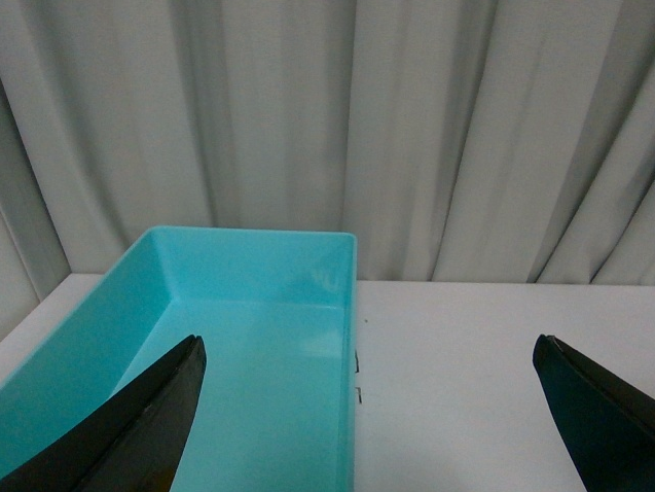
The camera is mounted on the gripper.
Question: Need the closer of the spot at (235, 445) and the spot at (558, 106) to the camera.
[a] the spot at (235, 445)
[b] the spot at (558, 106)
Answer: a

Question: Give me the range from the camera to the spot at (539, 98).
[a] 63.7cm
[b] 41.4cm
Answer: b

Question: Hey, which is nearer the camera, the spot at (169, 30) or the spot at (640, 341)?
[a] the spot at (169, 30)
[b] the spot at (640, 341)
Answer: a

